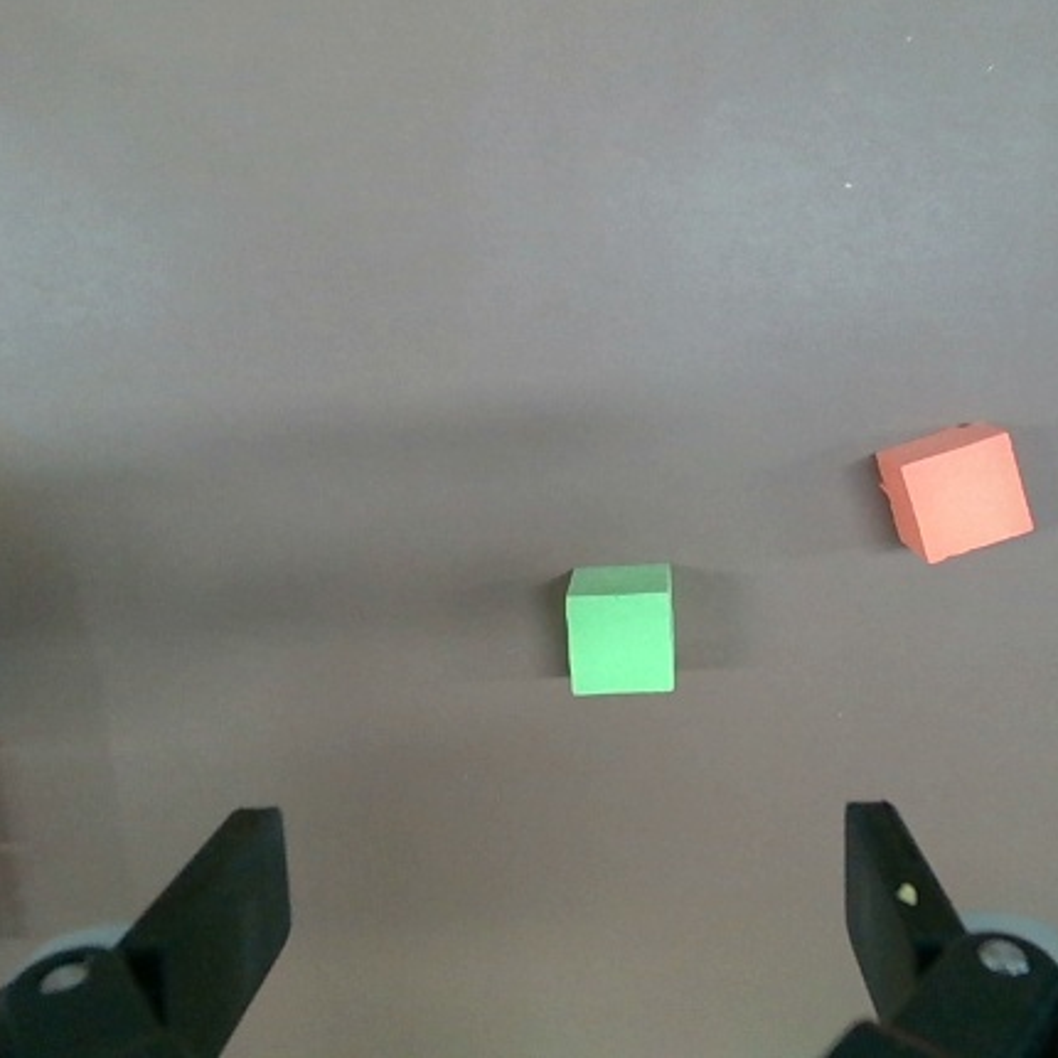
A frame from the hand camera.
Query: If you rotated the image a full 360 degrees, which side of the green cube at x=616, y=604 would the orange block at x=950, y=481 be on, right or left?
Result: Right.
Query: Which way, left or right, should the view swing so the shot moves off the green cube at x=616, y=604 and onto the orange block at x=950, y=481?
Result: Right.
